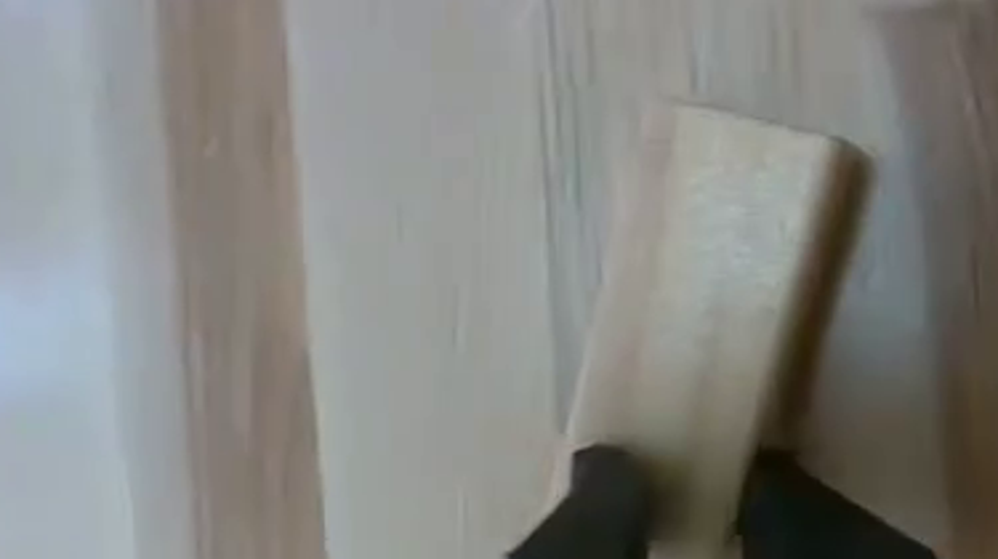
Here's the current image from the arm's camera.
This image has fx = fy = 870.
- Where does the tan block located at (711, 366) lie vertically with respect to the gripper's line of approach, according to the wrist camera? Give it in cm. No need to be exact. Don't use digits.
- two centimetres up
